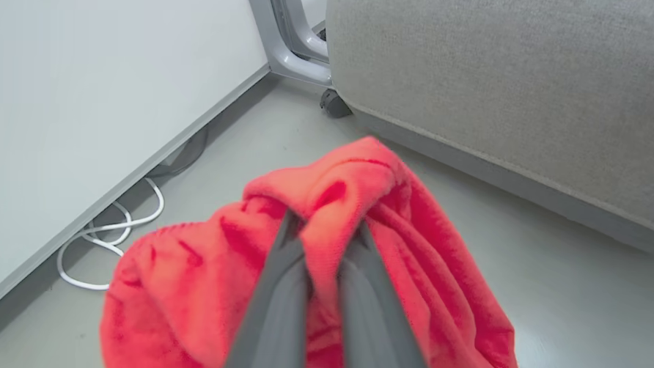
1. Estimate depth: the point at x=506, y=246.
Options: 49.0 cm | 33.6 cm
49.0 cm
2. If I'm looking through this camera, how far away is the point at x=116, y=299?
Options: 9.7 cm | 18.3 cm
9.7 cm
3. Distance between the point at x=116, y=299 and the garment near x=178, y=297 please
Report lengths in centimetres.
2.2 cm
4. From the camera, how far is the garment near x=178, y=297?
Options: 18.7 cm | 8.9 cm
8.9 cm
5. Is the distance from the camera to the point at x=151, y=155 smaller than the distance from the camera to the point at x=639, y=272?
Options: Yes | No
No
6. From the camera, how far is the point at x=629, y=158?
Options: 21.2 cm | 31.5 cm | 14.3 cm
31.5 cm
7. Estimate the camera's range to the point at x=127, y=157.
Options: 80.7 cm | 57.1 cm | 40.3 cm
57.1 cm
8. How far into the scene is the point at x=175, y=213, counting from the camera?
Options: 62.5 cm | 201.4 cm | 112.2 cm | 34.8 cm
62.5 cm
